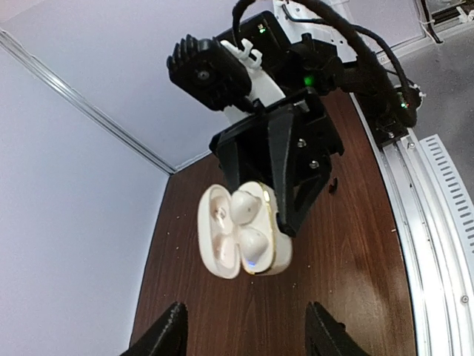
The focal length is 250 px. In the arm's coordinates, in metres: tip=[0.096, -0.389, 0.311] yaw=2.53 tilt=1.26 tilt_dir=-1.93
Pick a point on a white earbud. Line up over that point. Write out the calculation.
White earbud: at (246, 204)
Spot straight below the gripper: (376, 340)
Offset right in the image ≈ -0.001 m
Offset up in the image ≈ 0.058 m
Image right, in the arm's axes = (cos(yaw), sin(yaw)) = (cos(2.53), sin(2.53)) = (-0.819, 0.574)
Image up, in the arm's axes = (-sin(yaw), cos(yaw)) = (-0.574, -0.819)
Move = offset right × image right + offset up × image up = -0.001 × (-0.819, 0.574) + 0.058 × (-0.574, -0.819) = (-0.032, -0.048) m
Goal = tip + move = (0.096, -0.389) + (-0.032, -0.048) = (0.064, -0.437) m
Length of the move = √((-0.032)² + (-0.048)²) = 0.058 m
Lined up already (within 0.02 m)? 0.058 ≥ 0.02, so no
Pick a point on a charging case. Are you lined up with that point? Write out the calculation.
Charging case: at (226, 240)
Spot straight below the gripper: (376, 340)
Offset right in the image ≈ -0.017 m
Offset up in the image ≈ 0.044 m
Image right, in the arm's axes = (cos(yaw), sin(yaw)) = (cos(2.53), sin(2.53)) = (-0.819, 0.574)
Image up, in the arm's axes = (-sin(yaw), cos(yaw)) = (-0.574, -0.819)
Move = offset right × image right + offset up × image up = -0.017 × (-0.819, 0.574) + 0.044 × (-0.574, -0.819) = (-0.011, -0.046) m
Goal = tip + move = (0.096, -0.389) + (-0.011, -0.046) = (0.085, -0.435) m
Length of the move = √((-0.011)² + (-0.046)²) = 0.047 m
Lined up (within 0.02 m)? 0.047 ≥ 0.02, so no
